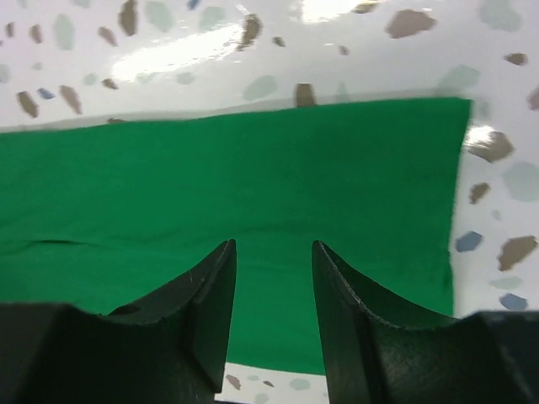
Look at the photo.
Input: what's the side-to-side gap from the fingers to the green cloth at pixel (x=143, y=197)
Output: For the green cloth at pixel (x=143, y=197): 9 cm left.
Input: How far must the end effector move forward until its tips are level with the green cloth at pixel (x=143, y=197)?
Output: That'd be 8 cm.
